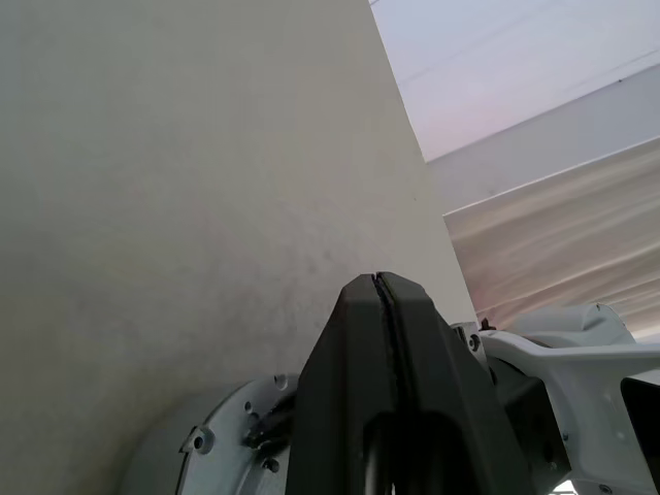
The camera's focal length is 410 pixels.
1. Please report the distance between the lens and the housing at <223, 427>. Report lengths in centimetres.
11.6 cm
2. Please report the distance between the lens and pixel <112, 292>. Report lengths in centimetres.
11.5 cm
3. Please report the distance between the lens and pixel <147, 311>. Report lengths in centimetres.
12.3 cm
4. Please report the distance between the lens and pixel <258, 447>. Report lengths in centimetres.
12.9 cm
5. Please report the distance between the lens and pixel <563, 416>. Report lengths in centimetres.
14.2 cm
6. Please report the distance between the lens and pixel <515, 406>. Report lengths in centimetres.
13.2 cm
